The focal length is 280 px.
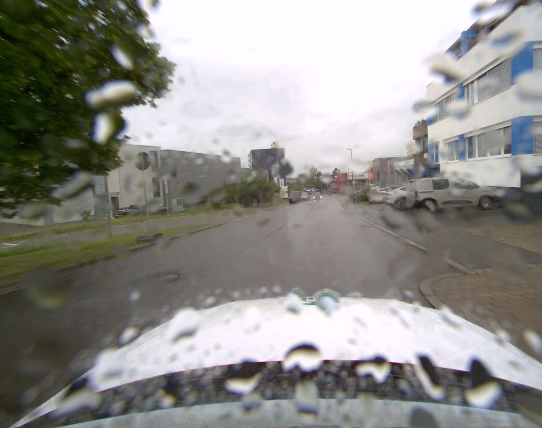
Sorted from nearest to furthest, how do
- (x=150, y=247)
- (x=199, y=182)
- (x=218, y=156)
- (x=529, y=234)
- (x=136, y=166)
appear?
(x=529, y=234), (x=150, y=247), (x=136, y=166), (x=199, y=182), (x=218, y=156)

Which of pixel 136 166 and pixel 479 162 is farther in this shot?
pixel 479 162

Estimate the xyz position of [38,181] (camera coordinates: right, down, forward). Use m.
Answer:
(-4.47, -0.67, 6.09)

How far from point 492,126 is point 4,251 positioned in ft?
68.0

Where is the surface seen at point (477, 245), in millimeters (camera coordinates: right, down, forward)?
(4966, 766, 6046)

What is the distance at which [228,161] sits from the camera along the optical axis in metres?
53.0

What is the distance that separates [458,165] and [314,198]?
43356 millimetres

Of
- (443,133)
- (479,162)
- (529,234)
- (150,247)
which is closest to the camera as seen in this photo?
(529,234)

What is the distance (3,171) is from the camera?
16.4 feet

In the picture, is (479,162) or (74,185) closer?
(74,185)

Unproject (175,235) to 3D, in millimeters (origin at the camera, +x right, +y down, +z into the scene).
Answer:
(-3396, 739, 10882)

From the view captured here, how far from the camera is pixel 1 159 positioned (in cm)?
491

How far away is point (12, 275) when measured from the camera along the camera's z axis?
6159 millimetres

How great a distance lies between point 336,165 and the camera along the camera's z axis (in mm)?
40434

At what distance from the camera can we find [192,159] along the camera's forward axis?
43341 millimetres

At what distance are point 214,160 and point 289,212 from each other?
29.8m

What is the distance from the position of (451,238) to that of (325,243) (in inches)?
138

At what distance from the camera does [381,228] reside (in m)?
10.2

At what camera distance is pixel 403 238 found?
26.3ft

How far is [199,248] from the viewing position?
27.8 ft

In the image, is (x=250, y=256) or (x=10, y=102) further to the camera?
(x=250, y=256)

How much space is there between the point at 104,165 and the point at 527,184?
1582 centimetres

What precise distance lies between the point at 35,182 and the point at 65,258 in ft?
7.76
